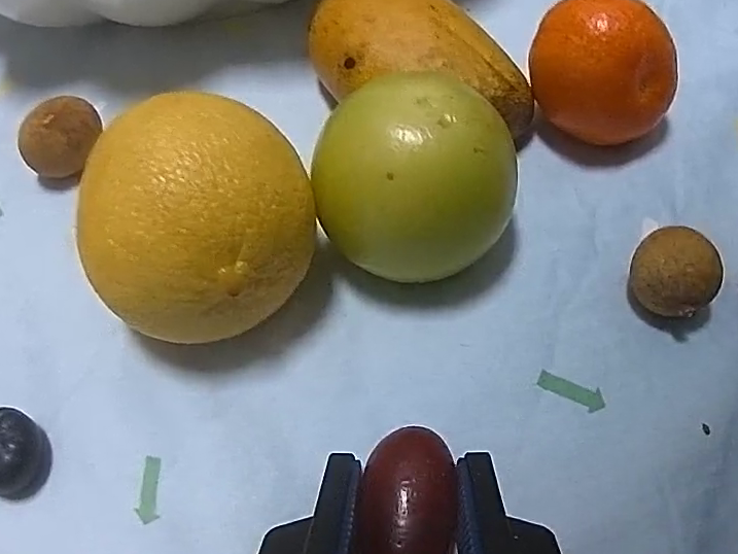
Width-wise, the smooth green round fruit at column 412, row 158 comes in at 45 mm.
